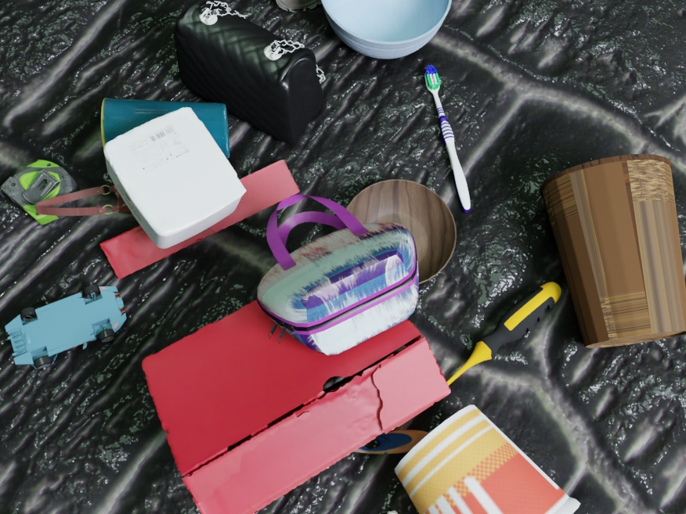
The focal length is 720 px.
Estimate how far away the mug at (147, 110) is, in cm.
75.7
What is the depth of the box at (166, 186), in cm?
70.6
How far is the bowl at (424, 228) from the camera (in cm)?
75.3
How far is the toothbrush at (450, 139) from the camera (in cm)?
81.1
